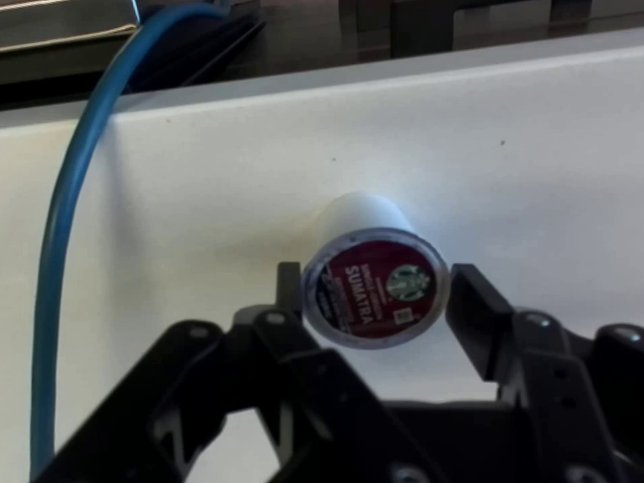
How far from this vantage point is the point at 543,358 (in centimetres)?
10.5

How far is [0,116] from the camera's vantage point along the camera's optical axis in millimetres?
202

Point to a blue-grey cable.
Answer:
(66, 200)

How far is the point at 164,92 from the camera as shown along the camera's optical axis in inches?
7.98

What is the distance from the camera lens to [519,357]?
105 millimetres

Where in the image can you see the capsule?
(378,289)

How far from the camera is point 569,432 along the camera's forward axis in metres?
0.082

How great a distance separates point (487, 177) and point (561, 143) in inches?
1.13

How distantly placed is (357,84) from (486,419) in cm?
13.0

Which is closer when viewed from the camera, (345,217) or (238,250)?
(345,217)

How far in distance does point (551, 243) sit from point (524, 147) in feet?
0.150

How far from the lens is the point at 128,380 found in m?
0.097

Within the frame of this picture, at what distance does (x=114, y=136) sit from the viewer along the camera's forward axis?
18.8 centimetres

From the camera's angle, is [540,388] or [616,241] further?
[616,241]

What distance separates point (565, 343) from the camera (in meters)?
0.119

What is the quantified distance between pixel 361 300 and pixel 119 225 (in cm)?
11.0

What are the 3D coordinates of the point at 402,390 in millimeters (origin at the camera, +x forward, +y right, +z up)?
(254, 40, -76)

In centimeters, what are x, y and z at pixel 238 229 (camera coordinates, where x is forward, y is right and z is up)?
(20.9, -3.6, 0.5)

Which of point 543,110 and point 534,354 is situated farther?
point 543,110
